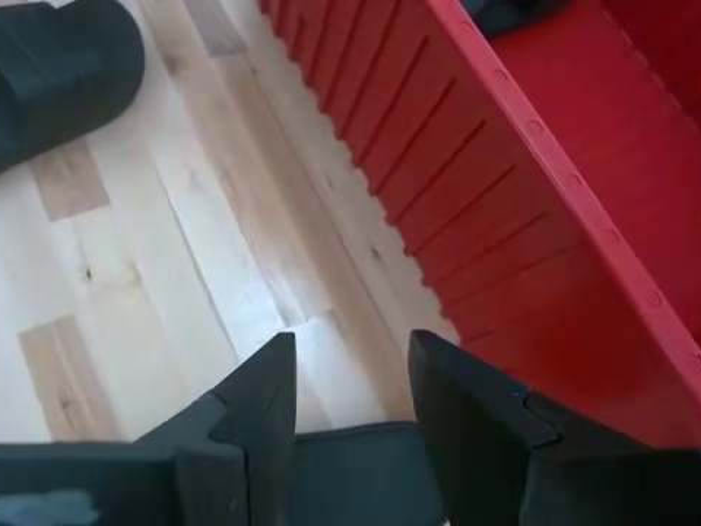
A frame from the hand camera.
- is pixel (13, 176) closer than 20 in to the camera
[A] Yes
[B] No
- A
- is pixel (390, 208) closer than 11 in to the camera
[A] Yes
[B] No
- B
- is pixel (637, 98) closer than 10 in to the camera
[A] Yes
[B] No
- B
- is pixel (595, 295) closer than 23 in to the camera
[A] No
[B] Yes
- B
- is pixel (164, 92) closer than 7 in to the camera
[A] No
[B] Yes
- A
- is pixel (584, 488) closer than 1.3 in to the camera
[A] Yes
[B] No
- B
